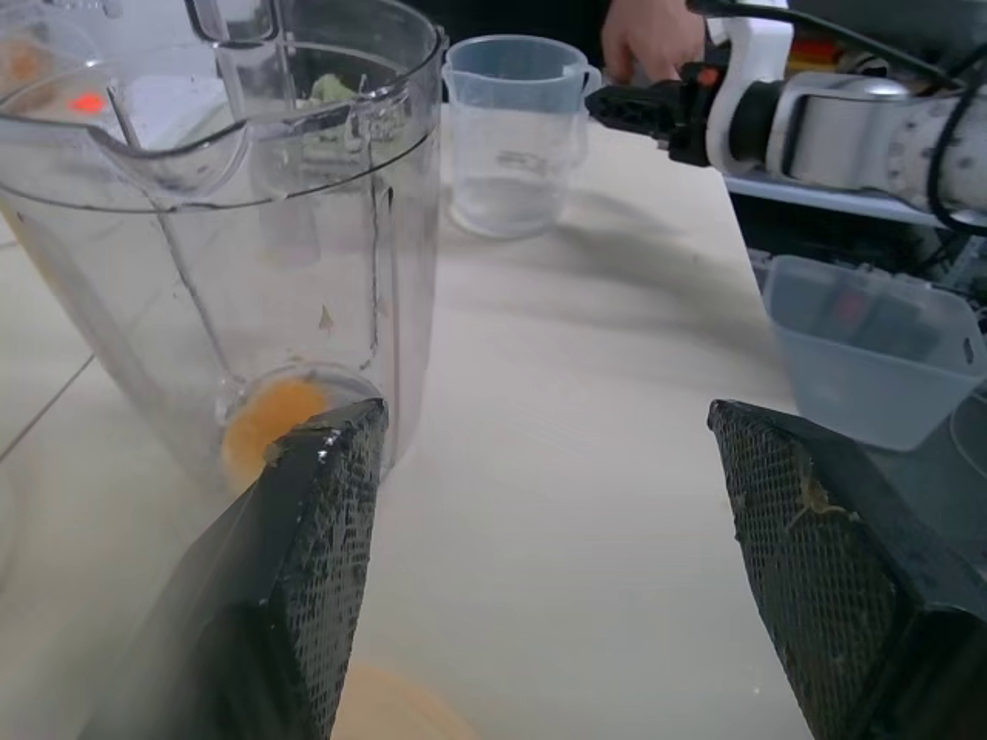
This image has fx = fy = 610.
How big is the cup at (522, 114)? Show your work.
Real size ≈ 13.3 cm
Edges: (522, 36), (522, 236)
Size in the image = 236 - 36 = 200 px
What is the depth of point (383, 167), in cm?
15.2
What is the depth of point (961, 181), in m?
0.296
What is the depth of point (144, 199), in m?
0.122
